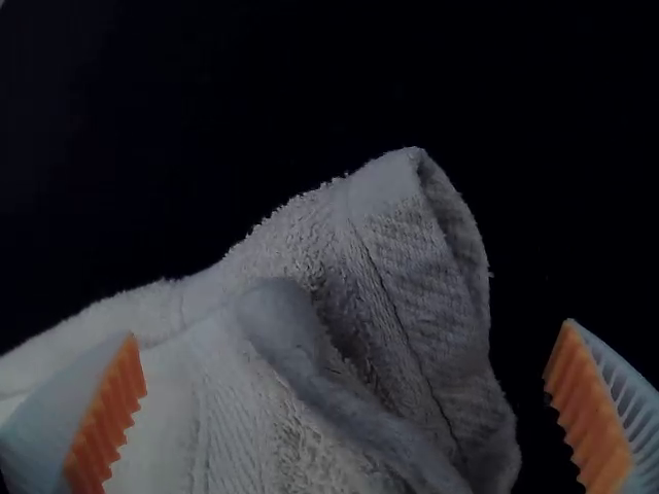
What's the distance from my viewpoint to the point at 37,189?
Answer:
31.7 centimeters
